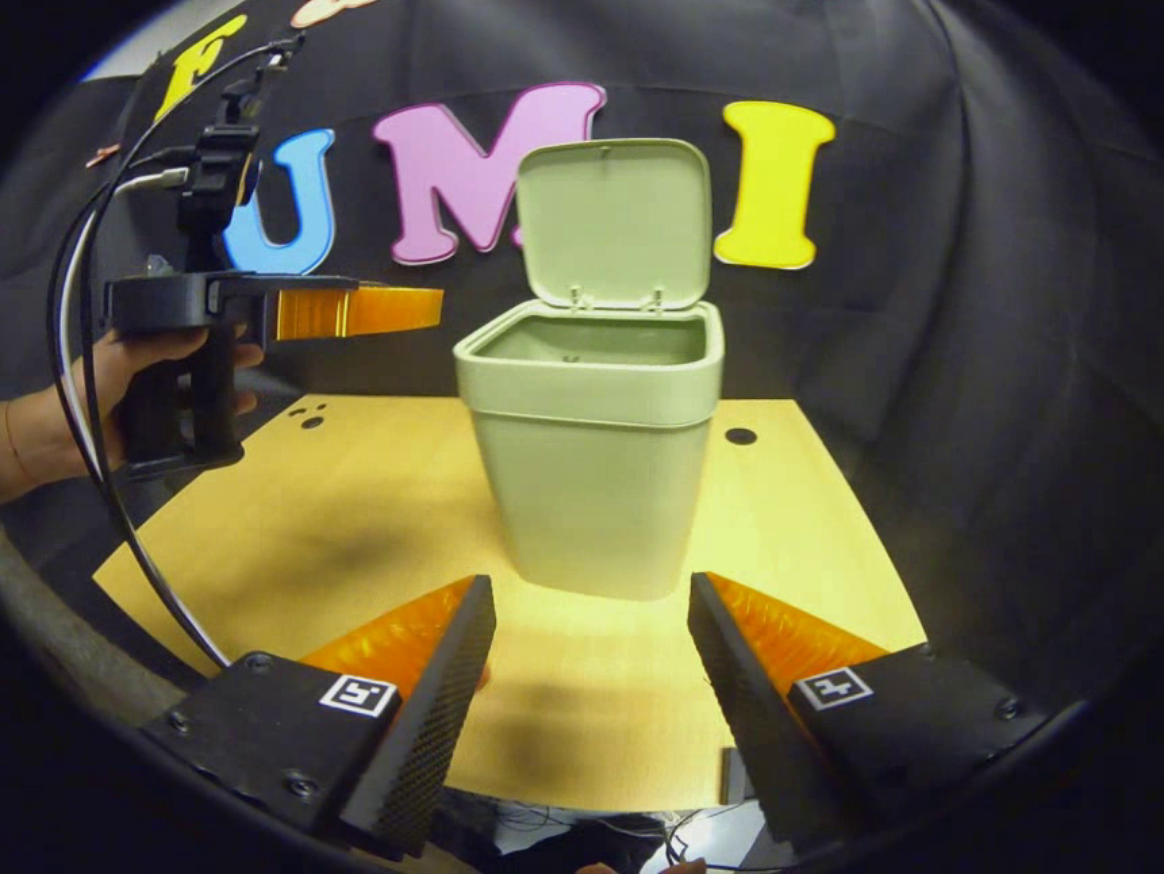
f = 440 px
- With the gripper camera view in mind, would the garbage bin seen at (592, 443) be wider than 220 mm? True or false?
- false
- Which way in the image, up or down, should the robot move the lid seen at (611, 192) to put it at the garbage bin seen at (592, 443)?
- down
